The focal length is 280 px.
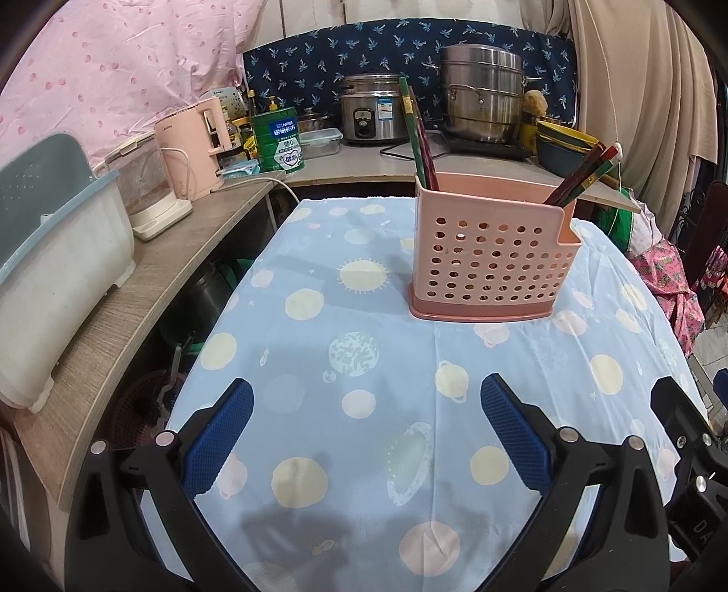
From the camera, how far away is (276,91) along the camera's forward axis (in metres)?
0.97

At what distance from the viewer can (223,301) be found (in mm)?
621

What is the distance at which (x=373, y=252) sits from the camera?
1.309ft

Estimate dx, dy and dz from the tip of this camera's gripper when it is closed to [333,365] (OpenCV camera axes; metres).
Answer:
(-0.031, 0.035, 0.138)

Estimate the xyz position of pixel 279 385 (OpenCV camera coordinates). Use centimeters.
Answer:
(-8.3, 8.8, 25.4)

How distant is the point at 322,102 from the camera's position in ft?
3.30

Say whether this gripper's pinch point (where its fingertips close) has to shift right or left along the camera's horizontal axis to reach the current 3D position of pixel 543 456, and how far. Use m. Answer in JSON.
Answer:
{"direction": "right", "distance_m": 0.051}

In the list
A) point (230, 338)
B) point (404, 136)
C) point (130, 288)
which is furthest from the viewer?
point (404, 136)

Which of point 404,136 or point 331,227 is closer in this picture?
point 331,227

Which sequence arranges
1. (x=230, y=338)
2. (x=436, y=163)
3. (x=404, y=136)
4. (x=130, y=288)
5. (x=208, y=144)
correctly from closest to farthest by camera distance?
1. (x=230, y=338)
2. (x=130, y=288)
3. (x=208, y=144)
4. (x=436, y=163)
5. (x=404, y=136)

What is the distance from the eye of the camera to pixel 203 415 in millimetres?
77

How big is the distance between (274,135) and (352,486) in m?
0.74

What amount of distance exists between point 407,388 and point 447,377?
0.04 m

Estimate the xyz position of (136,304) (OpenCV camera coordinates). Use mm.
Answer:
(-320, 14, 297)

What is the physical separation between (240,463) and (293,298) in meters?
0.20

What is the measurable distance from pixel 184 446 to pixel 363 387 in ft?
0.65

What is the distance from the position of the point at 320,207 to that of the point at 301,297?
26.0cm

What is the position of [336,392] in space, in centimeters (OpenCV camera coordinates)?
(-2.6, 9.0, 24.7)

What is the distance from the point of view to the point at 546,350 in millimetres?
254

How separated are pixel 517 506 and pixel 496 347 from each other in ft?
0.54

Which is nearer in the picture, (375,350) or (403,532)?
(403,532)

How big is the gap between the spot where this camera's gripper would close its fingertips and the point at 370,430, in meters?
0.12

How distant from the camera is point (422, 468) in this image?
0.623 feet

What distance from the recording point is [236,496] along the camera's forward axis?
0.17 meters

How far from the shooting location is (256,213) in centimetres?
70.5

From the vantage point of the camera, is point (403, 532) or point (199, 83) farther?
point (199, 83)

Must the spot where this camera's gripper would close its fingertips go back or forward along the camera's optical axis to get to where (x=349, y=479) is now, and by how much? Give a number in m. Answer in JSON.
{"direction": "forward", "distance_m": 0.057}
